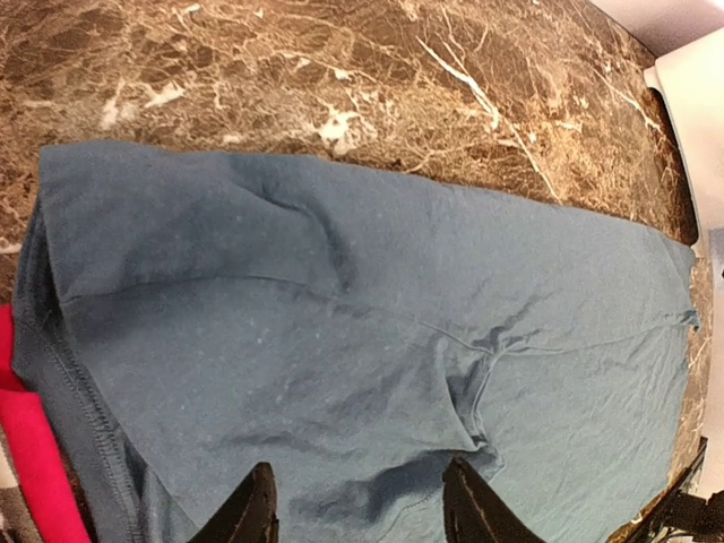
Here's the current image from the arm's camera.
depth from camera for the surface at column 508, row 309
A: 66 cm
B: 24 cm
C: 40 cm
B
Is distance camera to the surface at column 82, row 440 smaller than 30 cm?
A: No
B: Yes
B
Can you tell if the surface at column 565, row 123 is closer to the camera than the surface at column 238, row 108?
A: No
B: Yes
A
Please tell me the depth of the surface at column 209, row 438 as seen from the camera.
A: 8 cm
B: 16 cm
B
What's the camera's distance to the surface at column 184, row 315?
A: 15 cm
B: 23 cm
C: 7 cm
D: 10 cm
A
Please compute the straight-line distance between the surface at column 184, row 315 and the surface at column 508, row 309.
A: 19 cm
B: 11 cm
A
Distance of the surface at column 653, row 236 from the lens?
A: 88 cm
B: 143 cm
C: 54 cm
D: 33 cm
D
